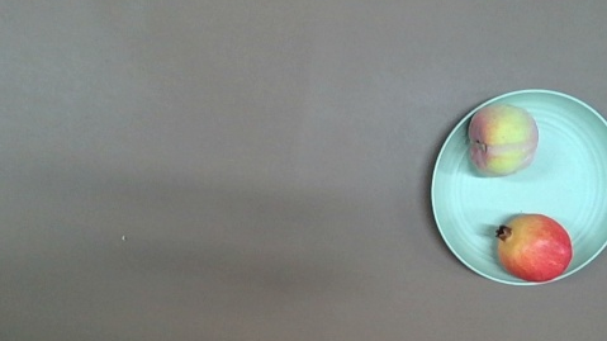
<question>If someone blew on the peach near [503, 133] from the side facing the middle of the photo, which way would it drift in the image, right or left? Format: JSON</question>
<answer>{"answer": "right"}</answer>
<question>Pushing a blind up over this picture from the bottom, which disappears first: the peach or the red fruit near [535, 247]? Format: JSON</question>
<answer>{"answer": "the red fruit"}</answer>
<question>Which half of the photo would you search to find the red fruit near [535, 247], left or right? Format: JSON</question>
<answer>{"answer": "right"}</answer>
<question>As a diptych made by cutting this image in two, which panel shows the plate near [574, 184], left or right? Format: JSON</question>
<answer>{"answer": "right"}</answer>
